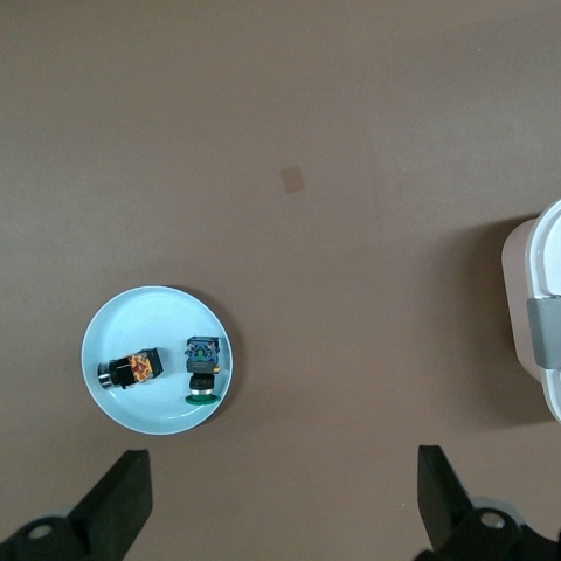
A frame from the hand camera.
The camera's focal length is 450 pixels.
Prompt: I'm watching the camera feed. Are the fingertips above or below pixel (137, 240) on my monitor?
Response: The fingertips appear below pixel (137, 240) in the image.

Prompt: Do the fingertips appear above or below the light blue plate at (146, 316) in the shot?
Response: The fingertips appear below the light blue plate at (146, 316) in the shot.

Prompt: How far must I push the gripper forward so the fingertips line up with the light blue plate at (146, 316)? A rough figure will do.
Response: Looks like 0.40 m.

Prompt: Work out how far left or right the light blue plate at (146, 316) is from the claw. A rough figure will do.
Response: About 0.20 m to the left, I think.

